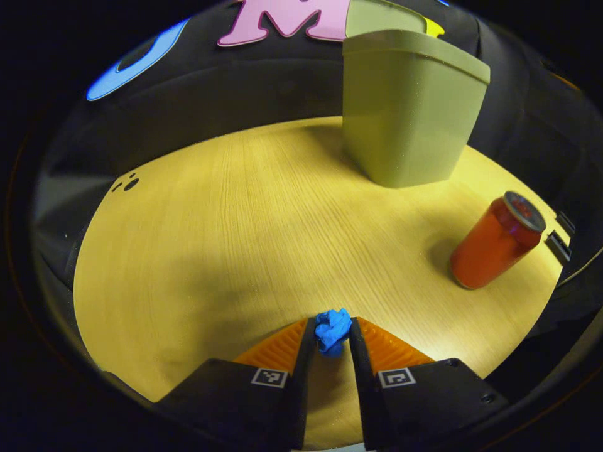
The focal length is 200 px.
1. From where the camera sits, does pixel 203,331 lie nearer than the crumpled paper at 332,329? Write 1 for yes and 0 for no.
0
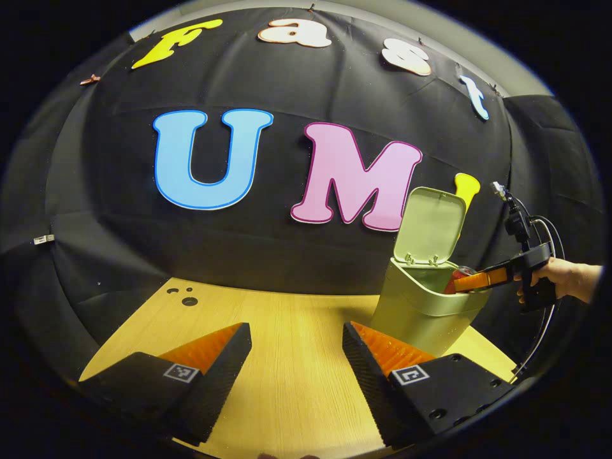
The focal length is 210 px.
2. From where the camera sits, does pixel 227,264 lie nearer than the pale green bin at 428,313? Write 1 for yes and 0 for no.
0
